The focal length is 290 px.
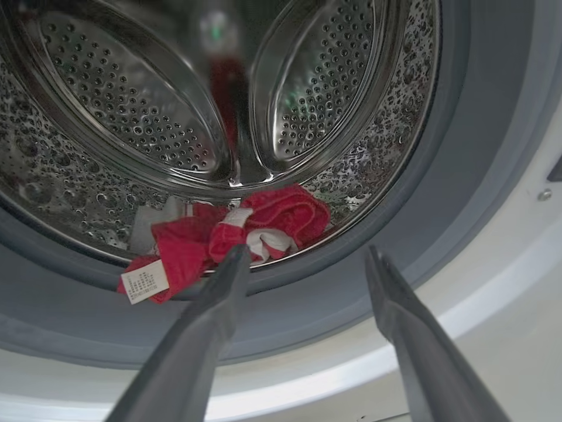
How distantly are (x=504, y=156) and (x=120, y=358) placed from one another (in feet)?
0.776

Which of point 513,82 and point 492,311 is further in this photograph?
point 492,311

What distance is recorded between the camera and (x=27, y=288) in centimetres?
18.1

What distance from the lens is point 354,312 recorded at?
0.610 ft

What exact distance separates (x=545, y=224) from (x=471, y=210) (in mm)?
56

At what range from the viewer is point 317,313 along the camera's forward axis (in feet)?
0.647

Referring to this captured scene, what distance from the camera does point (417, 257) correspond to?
158mm

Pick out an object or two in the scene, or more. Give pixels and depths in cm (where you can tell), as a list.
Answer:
- steel drum (171,118)
- clothes (230,235): 23.0 cm

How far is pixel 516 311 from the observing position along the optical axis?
178 mm

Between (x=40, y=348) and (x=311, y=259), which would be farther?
(x=311, y=259)

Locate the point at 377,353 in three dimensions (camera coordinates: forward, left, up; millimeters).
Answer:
(223, -78, -115)

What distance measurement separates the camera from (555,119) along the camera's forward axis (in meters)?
0.090

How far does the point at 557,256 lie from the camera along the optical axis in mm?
152

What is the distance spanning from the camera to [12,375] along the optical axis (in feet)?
0.506

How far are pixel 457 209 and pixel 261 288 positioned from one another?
0.516ft

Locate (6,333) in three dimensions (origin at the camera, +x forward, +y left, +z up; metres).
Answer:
(0.156, 0.142, -0.064)

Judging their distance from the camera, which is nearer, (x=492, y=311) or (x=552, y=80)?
(x=552, y=80)
